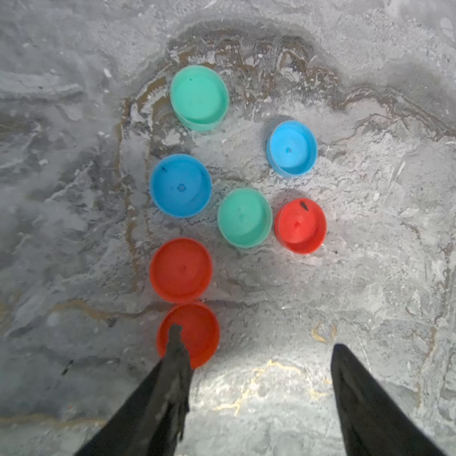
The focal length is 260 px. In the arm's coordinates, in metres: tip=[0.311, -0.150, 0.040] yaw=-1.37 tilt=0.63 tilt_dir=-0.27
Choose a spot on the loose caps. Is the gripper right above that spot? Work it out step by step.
Loose caps: at (244, 216)
Spot straight below the gripper: (241, 331)
Gap right in the image ≈ 0.001 m
Gap up in the image ≈ 0.052 m
Image right, in the arm's axes = (cos(yaw), sin(yaw)) = (cos(-1.37), sin(-1.37)) = (0.199, -0.980)
Image up, in the arm's axes = (-sin(yaw), cos(yaw)) = (0.980, 0.199)
Move = gap right · image right + gap up · image up = 0.001 · (0.199, -0.980) + 0.052 · (0.980, 0.199) = (0.051, 0.009) m
Target = tip + move = (0.311, -0.150) + (0.051, 0.009) = (0.362, -0.141) m
Length of the move = √(0.051² + 0.009²) = 0.052 m
Lined up (within 0.02 m)? 0.052 ≥ 0.02, so no
